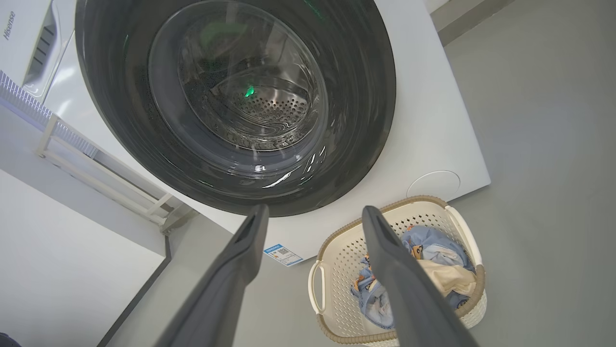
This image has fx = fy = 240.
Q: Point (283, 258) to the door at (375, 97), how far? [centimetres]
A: 51.0 cm
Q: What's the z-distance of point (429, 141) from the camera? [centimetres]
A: 41.0 cm
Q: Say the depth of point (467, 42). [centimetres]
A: 86.4 cm
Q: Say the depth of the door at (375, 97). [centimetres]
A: 32.1 cm
